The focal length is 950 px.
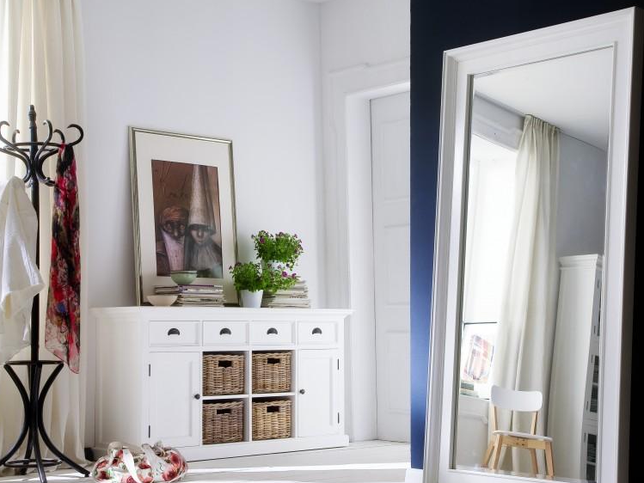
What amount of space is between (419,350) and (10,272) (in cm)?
194

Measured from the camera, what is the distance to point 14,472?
483 centimetres

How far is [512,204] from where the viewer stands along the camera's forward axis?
3848mm

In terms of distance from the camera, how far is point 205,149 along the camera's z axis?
5.97 meters

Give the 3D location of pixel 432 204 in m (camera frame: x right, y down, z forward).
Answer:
(0.50, -0.17, 4.36)

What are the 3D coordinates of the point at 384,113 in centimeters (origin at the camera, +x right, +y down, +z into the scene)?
(42, -86, 642)

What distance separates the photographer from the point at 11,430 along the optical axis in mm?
4958

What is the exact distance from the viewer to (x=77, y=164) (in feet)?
17.3

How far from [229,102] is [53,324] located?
2.03 m

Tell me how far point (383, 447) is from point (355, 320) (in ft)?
2.91

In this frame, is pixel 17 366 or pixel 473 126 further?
pixel 17 366

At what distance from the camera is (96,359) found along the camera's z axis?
212 inches

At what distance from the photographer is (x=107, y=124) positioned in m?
5.57

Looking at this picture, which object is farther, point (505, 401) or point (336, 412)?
point (336, 412)

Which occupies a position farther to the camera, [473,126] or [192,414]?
[192,414]

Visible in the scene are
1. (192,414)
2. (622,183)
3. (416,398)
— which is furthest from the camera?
(192,414)

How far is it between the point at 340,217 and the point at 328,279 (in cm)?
43

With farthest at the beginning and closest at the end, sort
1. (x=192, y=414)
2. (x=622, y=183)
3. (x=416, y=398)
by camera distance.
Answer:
1. (x=192, y=414)
2. (x=416, y=398)
3. (x=622, y=183)

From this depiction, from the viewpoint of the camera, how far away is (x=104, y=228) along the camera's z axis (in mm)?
5495

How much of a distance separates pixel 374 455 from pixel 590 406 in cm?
215

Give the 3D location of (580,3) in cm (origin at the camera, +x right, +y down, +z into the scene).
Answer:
(104, -95, 383)

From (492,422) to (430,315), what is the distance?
25.8 inches

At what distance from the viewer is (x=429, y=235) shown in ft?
14.3
